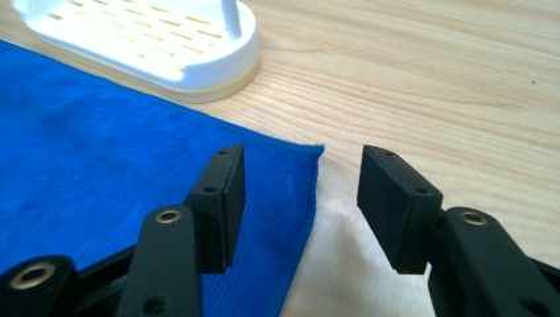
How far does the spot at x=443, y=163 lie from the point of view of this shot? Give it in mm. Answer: Approx. 135 mm
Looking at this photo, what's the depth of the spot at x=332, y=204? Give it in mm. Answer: Approx. 126 mm
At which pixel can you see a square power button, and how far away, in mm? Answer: There isn't a square power button in this view.
